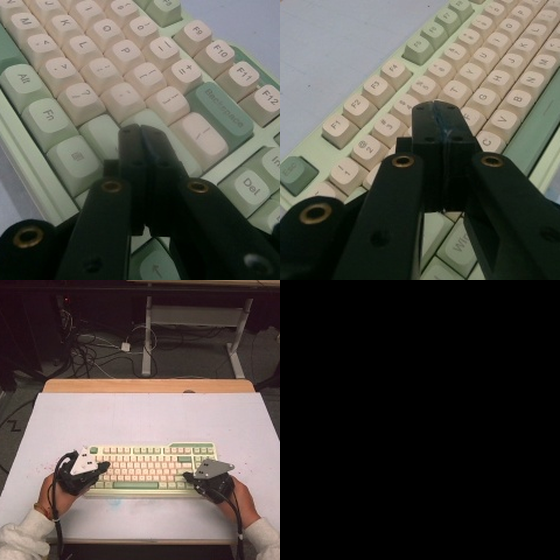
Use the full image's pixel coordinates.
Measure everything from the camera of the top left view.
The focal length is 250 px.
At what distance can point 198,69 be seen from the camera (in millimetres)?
141

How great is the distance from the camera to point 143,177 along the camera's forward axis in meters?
0.078

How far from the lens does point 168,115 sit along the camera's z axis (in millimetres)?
126

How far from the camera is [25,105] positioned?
11.1cm

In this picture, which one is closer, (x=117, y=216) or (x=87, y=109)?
(x=117, y=216)

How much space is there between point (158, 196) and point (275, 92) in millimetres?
101

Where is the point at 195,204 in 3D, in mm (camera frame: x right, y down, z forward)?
(14, 16, 66)

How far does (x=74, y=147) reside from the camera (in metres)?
0.105

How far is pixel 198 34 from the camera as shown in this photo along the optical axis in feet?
0.500

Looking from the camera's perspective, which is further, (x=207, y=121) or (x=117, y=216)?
(x=207, y=121)

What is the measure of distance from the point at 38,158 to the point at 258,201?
97mm

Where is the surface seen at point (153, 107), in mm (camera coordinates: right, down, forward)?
(6, -16, 129)

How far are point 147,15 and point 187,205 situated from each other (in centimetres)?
13.3

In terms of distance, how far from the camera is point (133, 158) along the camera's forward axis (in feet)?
0.268

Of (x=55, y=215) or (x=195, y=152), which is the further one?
(x=195, y=152)

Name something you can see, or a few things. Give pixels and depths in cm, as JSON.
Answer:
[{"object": "keyboard", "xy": [105, 53], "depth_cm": 14.0}]

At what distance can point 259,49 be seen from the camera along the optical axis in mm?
234

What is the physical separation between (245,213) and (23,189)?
0.102 m
